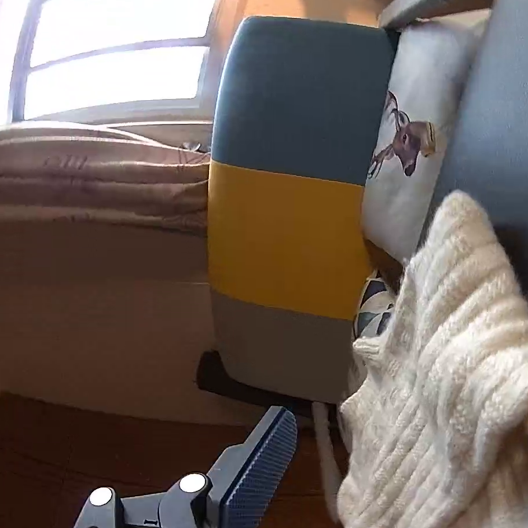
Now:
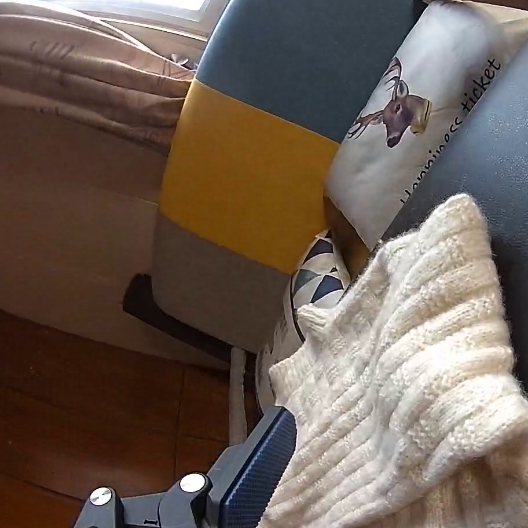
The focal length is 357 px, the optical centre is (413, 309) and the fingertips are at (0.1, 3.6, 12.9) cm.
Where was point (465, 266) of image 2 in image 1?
[472, 256]
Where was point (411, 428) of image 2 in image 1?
[451, 417]
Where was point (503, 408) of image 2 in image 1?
[525, 373]
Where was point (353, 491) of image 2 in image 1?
[426, 499]
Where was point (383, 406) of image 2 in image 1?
[429, 405]
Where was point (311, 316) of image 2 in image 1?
[365, 347]
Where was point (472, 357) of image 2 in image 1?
[491, 334]
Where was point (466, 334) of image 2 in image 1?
[485, 317]
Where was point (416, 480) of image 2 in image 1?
[469, 469]
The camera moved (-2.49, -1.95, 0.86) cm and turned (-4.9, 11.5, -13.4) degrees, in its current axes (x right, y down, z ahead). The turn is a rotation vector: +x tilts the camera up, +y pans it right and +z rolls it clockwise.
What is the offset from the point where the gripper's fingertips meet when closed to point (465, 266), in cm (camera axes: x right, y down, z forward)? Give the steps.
Match in image 1: (472, 256)
Lens distortion: small
Corrected for the turn = (472, 256) rotated by (4.9, -11.5, 13.4) degrees = (415, 232)
Shift in x = 415 - 465 = -50 px
Pixels from centre = 415 - 413 = 2 px
Depth = (focal length * move right - pixels from centre * move ahead) / shift = (357 * (-2.49) - 2 * 0.86) / (-50) = (-888.93 - 1.72) / (-50) = -890.65 / (-50) = 17.8 cm
Right of the camera = (x - centre x) * depth / focal length = (465 - 413) * 17.8 / 357 = 2.6 cm
Down from the camera = (y - centre y) * depth / focal length = (266 - 309) * 17.8 / 357 = -2.1 cm
From the fingertips = (right, down, depth) - fingertips = (2.6, -2.1, 17.8) - (0.1, 3.6, 12.9) = (2.5, -5.7, 4.9) cm
Would the fingertips close on that exact spot? no
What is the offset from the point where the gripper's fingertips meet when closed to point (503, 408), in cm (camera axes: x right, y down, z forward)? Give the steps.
Match in image 1: (525, 373)
Lens distortion: small
Corrected for the turn = (525, 373) rotated by (4.9, -11.5, 13.4) degrees = (436, 355)
Shift in x = 436 - 503 = -67 px
Pixels from centre = 436 - 413 = 23 px
Depth = (focal length * move right - pixels from centre * move ahead) / shift = (357 * (-2.49) - 23 * 0.86) / (-67) = (-888.93 - 19.78) / (-67) = -908.71 / (-67) = 13.6 cm
Right of the camera ≈ 3.6 cm
Down from the camera ≈ 4.0 cm
From the fingertips = (right, down, depth) - fingertips = (3.6, 4.0, 13.6) - (0.1, 3.6, 12.9) = (3.5, 0.4, 0.7) cm
Would the fingertips close on that exact spot? maybe
